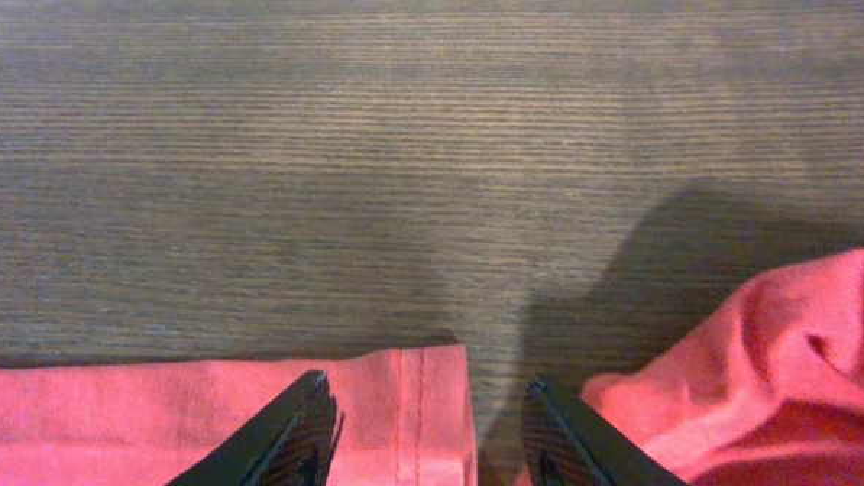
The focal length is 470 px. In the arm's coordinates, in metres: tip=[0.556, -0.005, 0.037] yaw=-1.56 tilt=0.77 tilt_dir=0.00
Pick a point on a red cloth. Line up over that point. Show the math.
Red cloth: at (89, 425)
Spot straight below the gripper: (425, 395)
Offset right in the picture ~ -0.097 m
Offset up in the picture ~ -0.010 m
Picture right, in the arm's axes = (cos(yaw), sin(yaw)) = (cos(-1.56), sin(-1.56)) = (0.011, -1.000)
Picture up, in the arm's axes = (-sin(yaw), cos(yaw)) = (1.000, 0.011)
Move = offset right * picture right + offset up * picture up = -0.097 * (0.011, -1.000) + (-0.010) * (1.000, 0.011) = (-0.011, 0.097) m
Target = tip + move = (0.556, -0.005) + (-0.011, 0.097) = (0.545, 0.092) m
Distance to move = sqrt((-0.011)**2 + 0.097**2) = 0.098 m
Lined up before moving (within 0.02 m)? 0.098 >= 0.02, so no
